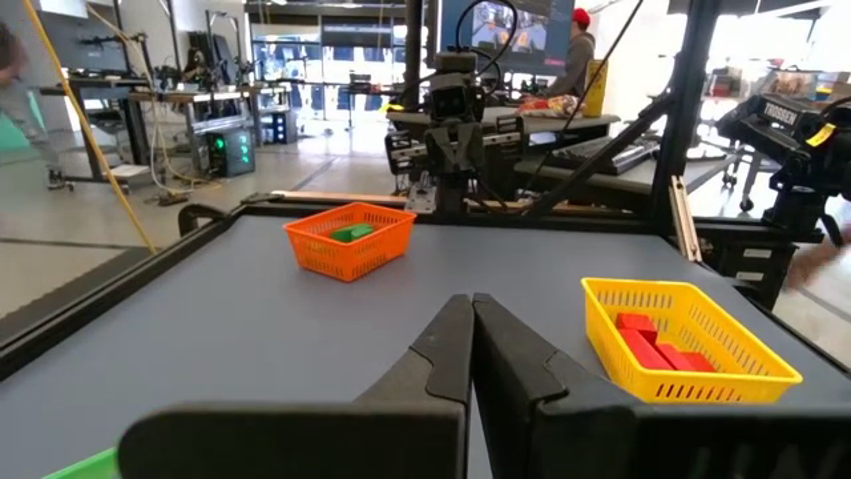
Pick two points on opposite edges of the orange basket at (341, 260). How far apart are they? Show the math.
Actual size ≈ 16.3 cm
Opposite edges: (296, 260), (412, 221)
Size in the image = √((412 - 296)² + (260 - 221)²) = 122 px
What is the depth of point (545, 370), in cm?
6.6
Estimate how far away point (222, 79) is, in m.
4.115
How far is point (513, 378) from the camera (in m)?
0.067
